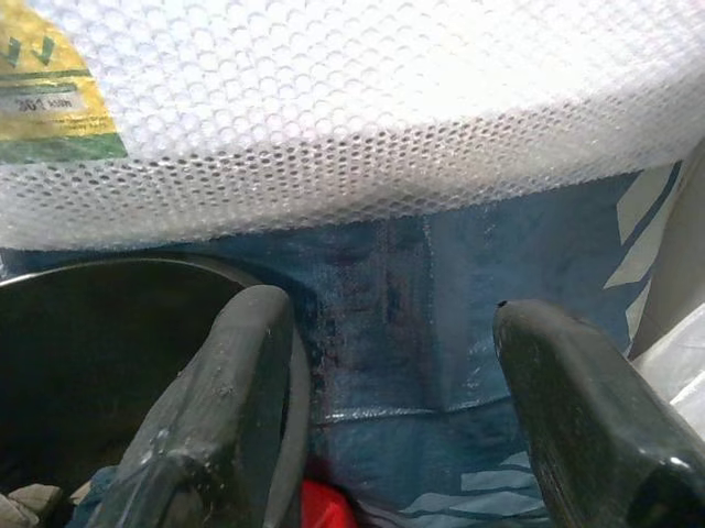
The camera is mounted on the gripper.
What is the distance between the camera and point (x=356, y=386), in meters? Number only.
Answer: 0.443
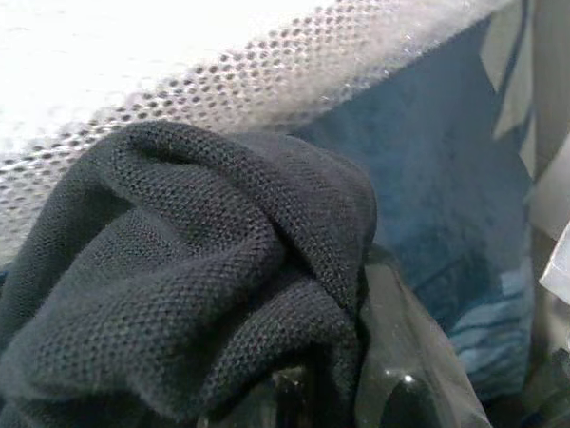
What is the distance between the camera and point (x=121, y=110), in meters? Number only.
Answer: 0.200
